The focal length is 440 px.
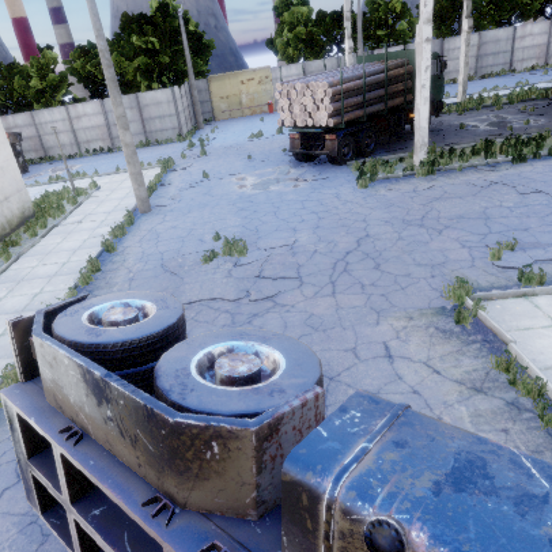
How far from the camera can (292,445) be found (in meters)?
2.79

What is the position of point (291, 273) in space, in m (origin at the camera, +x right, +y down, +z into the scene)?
(0.33, -0.05, 10.47)

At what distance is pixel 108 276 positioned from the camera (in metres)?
11.7

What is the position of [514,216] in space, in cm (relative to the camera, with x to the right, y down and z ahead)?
(620, -155, 1204)

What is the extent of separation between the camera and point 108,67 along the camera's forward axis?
1446 cm

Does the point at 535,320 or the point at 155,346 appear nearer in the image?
the point at 155,346

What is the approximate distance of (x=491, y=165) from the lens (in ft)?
53.9

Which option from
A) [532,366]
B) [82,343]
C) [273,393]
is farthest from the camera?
[532,366]

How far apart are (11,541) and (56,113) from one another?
1337 inches

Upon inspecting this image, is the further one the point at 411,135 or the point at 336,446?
the point at 411,135

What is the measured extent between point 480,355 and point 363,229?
597 centimetres

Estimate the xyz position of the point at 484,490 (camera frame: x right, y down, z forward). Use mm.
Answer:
(853, 886, 1874)

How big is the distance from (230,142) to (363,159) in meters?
12.7

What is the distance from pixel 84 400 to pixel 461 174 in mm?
15609

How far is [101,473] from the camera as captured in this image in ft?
10.0

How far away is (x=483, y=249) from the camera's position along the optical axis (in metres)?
10.6

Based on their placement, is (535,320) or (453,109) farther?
(453,109)

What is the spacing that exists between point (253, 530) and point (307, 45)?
149 feet

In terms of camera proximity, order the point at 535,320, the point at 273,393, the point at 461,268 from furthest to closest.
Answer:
the point at 461,268 → the point at 535,320 → the point at 273,393

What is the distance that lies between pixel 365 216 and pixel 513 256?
4415mm

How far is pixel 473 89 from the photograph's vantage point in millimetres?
35421

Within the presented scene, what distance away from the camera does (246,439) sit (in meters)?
2.53

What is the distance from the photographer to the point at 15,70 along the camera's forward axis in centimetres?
3379
